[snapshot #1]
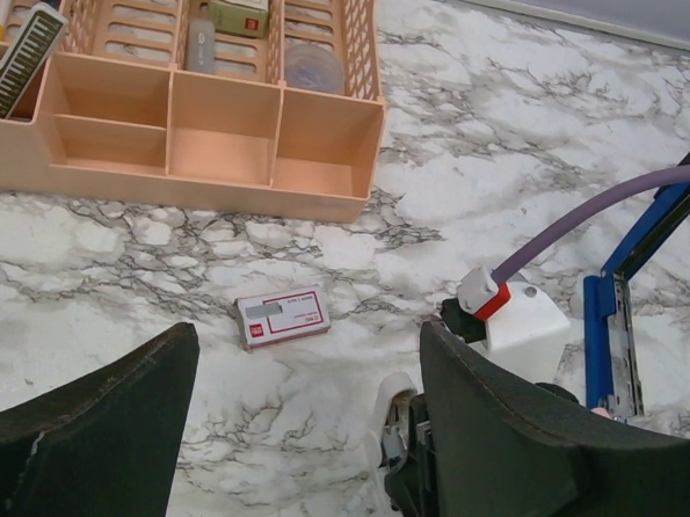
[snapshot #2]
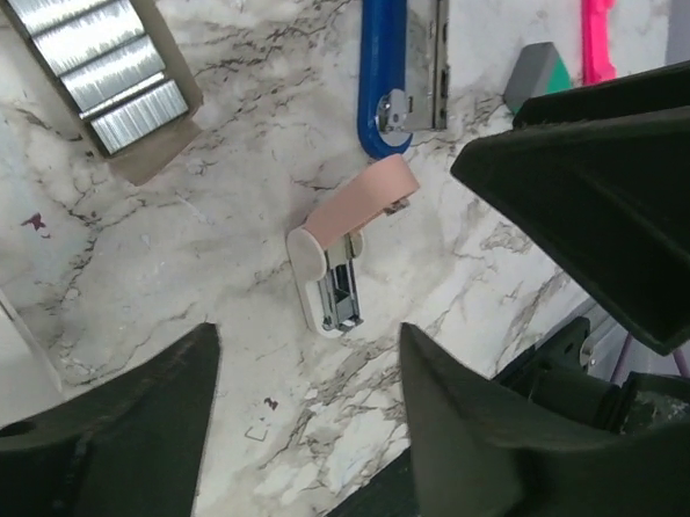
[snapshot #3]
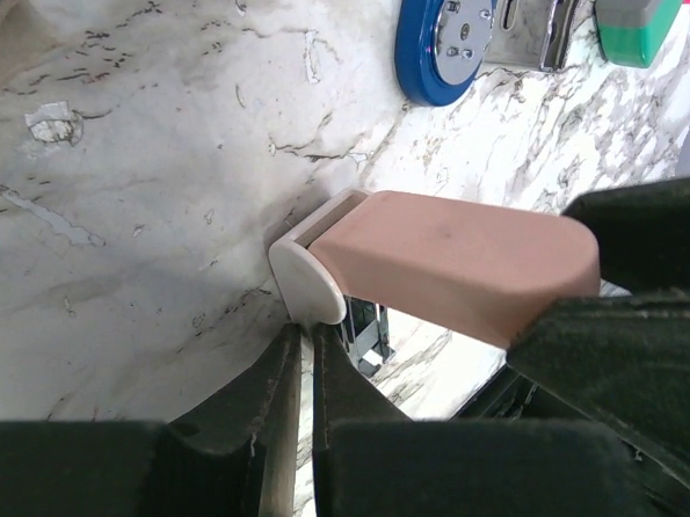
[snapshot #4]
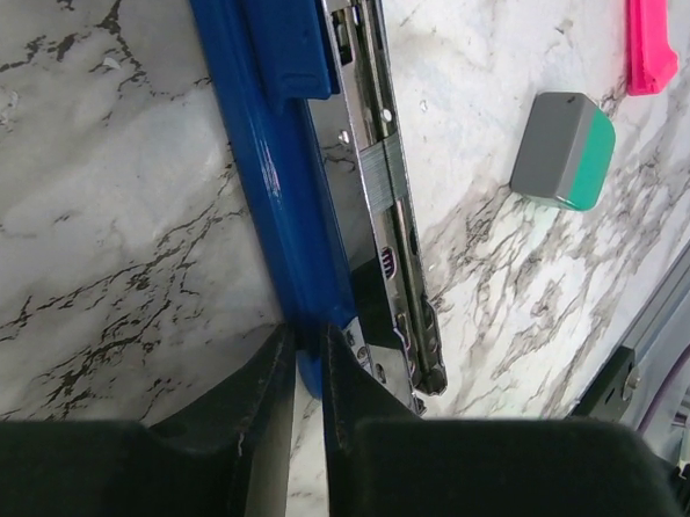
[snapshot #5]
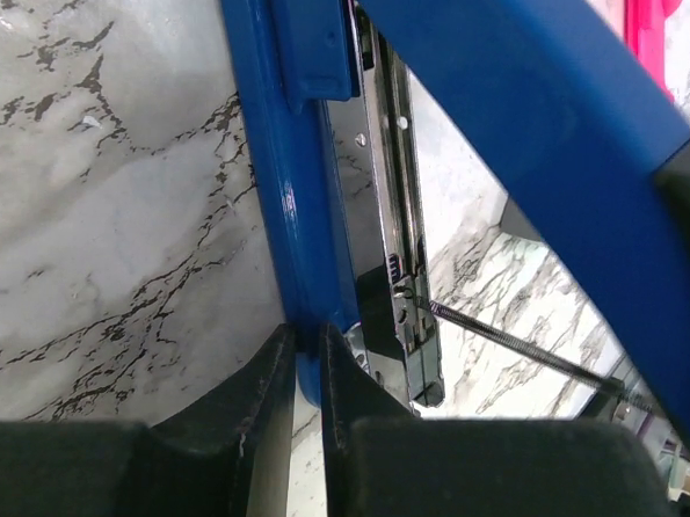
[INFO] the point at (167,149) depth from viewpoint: 11.2 centimetres.
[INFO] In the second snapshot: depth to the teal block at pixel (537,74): 32.5 centimetres.
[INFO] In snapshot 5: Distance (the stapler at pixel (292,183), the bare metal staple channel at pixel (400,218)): 2.9 centimetres.
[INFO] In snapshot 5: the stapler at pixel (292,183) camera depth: 12.5 centimetres.
